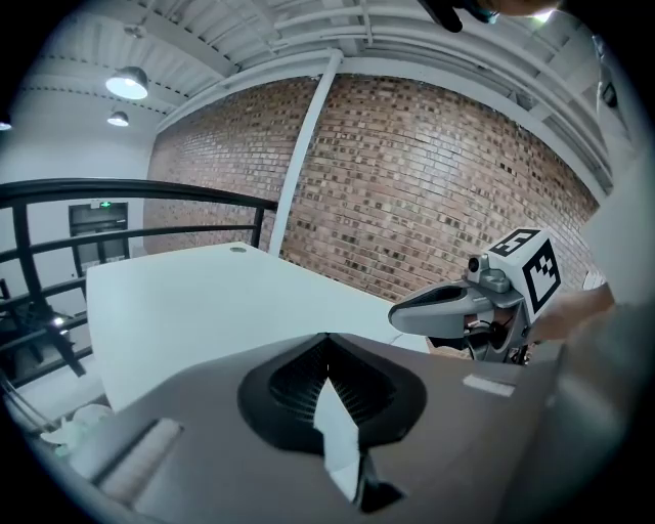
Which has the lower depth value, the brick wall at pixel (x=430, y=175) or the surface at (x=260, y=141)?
brick wall at pixel (x=430, y=175)
